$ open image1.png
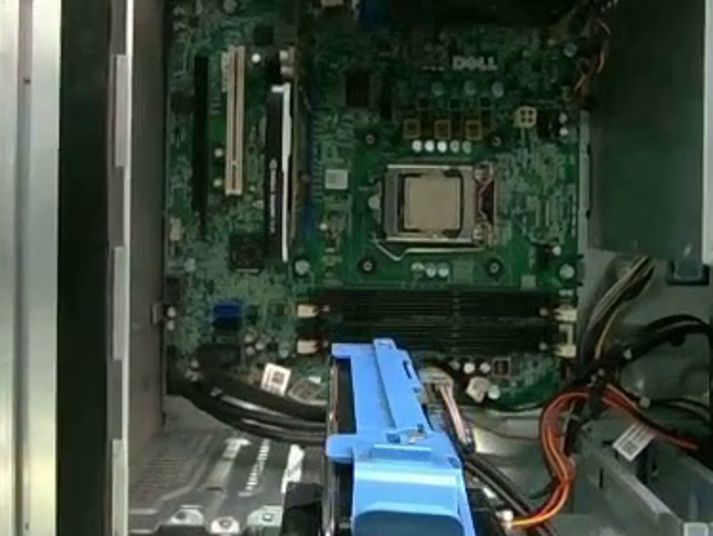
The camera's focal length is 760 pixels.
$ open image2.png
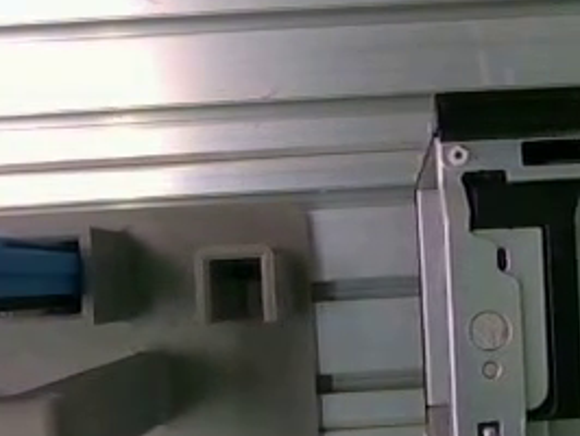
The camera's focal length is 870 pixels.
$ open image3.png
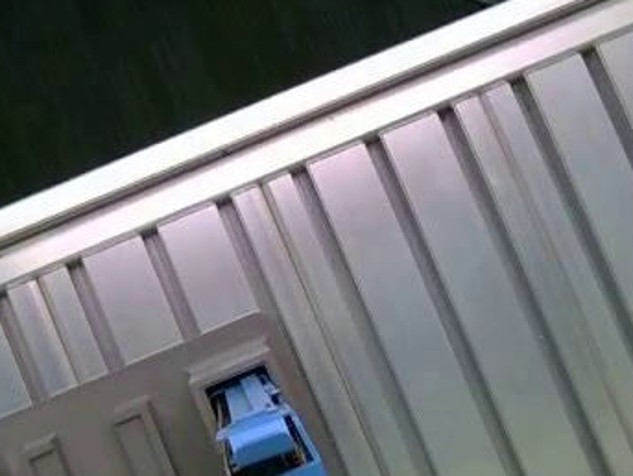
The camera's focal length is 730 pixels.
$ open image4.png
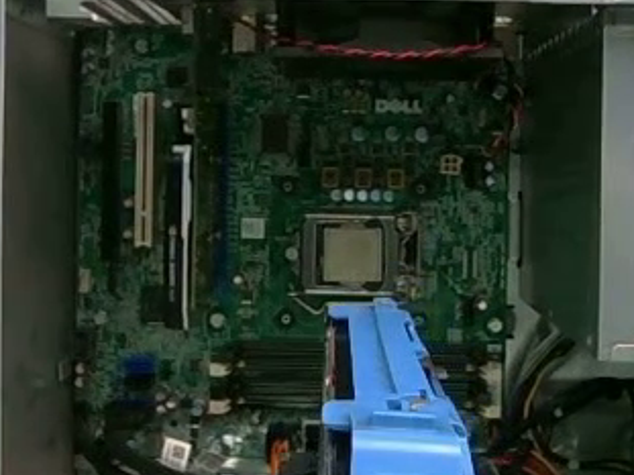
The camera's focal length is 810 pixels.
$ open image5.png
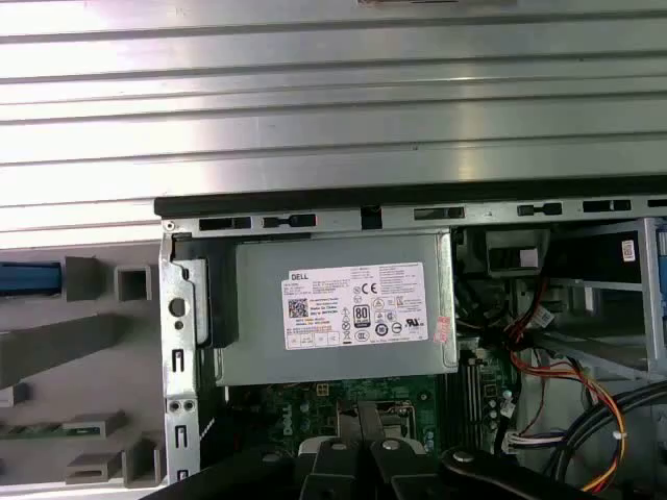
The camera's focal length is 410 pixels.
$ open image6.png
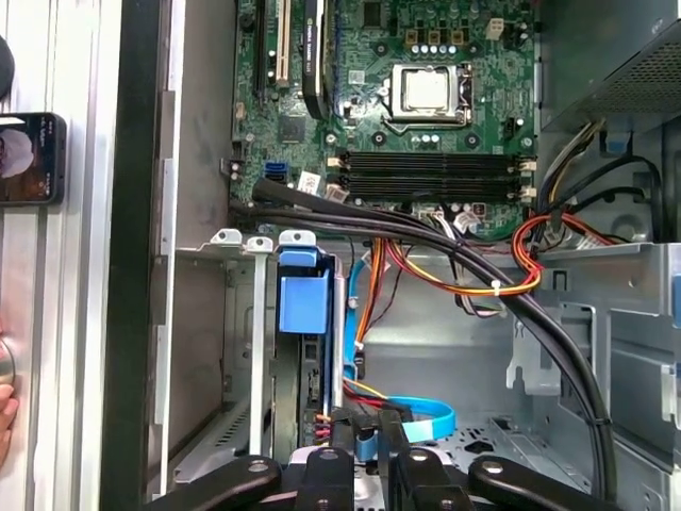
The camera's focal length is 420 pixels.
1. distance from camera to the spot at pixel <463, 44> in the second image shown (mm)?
Roughly 372mm from the viewpoint.
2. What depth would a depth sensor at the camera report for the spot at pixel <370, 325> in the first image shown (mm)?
Close to 444mm.
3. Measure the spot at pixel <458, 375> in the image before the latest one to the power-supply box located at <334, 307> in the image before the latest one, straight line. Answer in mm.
Best guess: 191mm.
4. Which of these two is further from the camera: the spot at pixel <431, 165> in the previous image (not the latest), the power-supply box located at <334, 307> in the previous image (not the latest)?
Probably the spot at pixel <431, 165> in the previous image (not the latest).
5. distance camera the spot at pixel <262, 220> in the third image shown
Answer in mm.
The camera is 359mm from the spot at pixel <262, 220> in the third image shown.
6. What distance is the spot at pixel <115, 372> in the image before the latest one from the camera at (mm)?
Maybe 368mm.
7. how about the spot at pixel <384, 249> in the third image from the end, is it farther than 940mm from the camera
No.
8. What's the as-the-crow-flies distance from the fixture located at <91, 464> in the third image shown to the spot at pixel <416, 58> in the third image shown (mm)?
I'd say 252mm.
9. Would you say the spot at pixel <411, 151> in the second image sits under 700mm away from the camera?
Yes.
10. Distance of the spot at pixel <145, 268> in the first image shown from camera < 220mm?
No.
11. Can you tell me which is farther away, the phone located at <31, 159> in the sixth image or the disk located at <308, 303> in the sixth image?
the phone
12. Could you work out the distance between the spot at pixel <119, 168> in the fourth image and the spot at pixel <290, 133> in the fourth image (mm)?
98mm or so.
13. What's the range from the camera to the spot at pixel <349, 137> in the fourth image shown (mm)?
Depth: 451mm.
